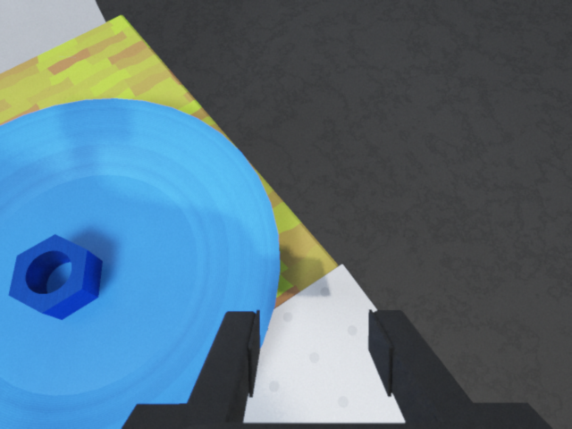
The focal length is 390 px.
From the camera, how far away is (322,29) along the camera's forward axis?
117.1 centimetres

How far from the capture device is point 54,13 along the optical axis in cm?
44.9

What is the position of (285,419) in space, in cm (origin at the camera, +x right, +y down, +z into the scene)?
(0.0, 10.6, 20.4)

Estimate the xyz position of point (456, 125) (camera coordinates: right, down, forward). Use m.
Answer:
(0.440, -0.230, 1.019)

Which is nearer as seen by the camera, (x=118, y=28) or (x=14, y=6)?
(x=118, y=28)

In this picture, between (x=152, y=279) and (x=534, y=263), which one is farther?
(x=534, y=263)

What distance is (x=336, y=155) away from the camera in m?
0.984

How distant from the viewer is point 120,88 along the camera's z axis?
300 mm

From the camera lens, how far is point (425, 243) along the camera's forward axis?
88.4 cm

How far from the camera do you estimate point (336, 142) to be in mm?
1001

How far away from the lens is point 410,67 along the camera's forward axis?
1105 mm

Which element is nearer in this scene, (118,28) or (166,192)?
(166,192)

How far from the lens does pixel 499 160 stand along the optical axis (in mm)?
973

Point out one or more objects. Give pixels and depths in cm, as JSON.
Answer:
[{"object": "plate", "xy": [153, 248], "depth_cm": 24.0}, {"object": "nut", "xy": [42, 267], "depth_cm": 22.5}]

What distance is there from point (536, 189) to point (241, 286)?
954 mm

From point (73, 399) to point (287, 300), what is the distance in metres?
0.122

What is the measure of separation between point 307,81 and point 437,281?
623 millimetres

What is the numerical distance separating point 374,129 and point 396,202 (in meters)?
0.214
